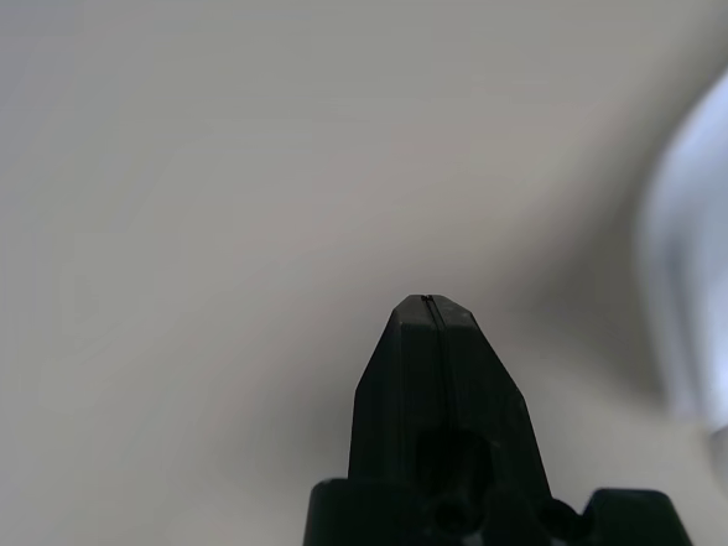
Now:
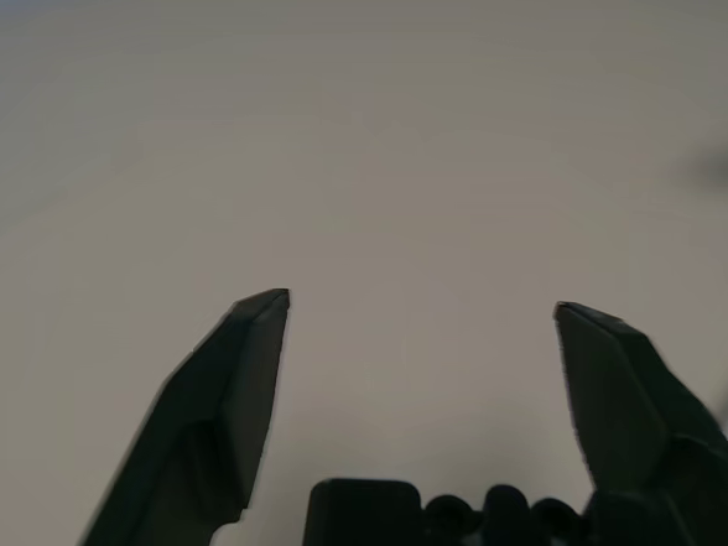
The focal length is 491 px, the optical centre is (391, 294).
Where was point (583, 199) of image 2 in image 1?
out of view
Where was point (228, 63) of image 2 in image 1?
out of view
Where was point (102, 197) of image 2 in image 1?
[21, 23]
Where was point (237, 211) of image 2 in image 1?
[189, 13]
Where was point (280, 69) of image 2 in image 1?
out of view
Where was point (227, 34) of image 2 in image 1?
out of view
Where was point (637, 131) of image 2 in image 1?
out of view
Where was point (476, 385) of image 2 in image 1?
[533, 214]
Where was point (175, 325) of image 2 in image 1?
[138, 181]
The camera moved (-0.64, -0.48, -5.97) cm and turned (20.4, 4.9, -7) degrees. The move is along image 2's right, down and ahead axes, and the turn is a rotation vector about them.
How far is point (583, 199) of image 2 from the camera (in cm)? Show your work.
Match in image 1: out of view, so can't triangulate
Depth by eye ≈ 29.4 cm
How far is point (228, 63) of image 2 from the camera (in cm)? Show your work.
Match in image 1: out of view, so can't triangulate
Depth by eye ≈ 49.2 cm
